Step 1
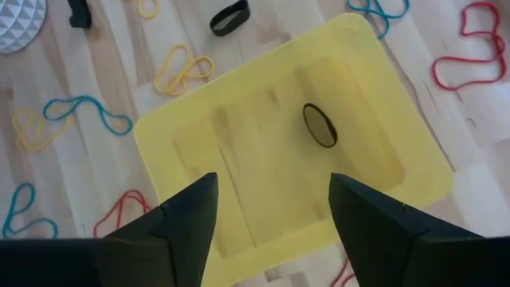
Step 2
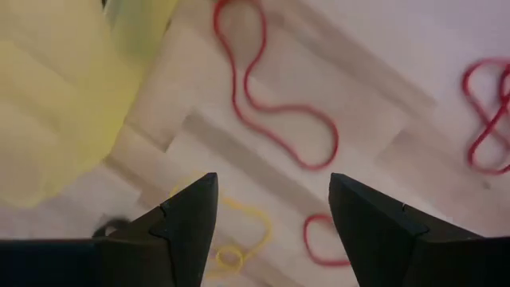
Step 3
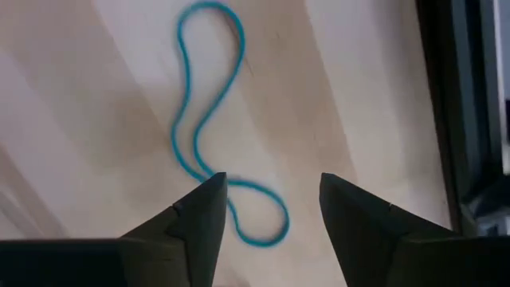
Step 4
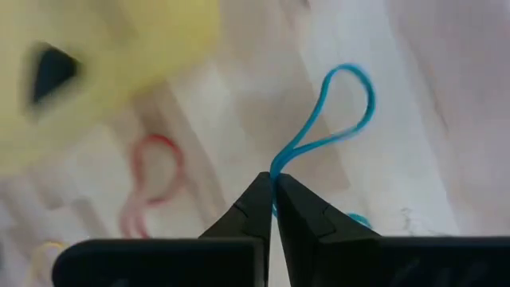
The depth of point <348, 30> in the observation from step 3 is 12.7 cm.
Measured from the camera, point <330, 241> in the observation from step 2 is 20.1 cm away.
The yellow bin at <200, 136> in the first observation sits 32.3 cm from the camera.
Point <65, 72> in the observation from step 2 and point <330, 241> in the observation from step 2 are 24.8 cm apart.
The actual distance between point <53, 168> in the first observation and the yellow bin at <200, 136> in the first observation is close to 21.9 cm.
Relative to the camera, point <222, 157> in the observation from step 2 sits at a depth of 19.9 cm.
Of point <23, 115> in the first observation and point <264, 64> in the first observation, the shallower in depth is point <264, 64> in the first observation.
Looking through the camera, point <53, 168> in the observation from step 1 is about 35.5 cm away.
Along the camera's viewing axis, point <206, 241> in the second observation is 8.9 cm out.
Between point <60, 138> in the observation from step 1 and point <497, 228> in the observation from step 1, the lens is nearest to point <497, 228> in the observation from step 1.
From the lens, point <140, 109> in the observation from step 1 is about 34.1 cm away.
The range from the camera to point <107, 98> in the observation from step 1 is 35.1 cm.
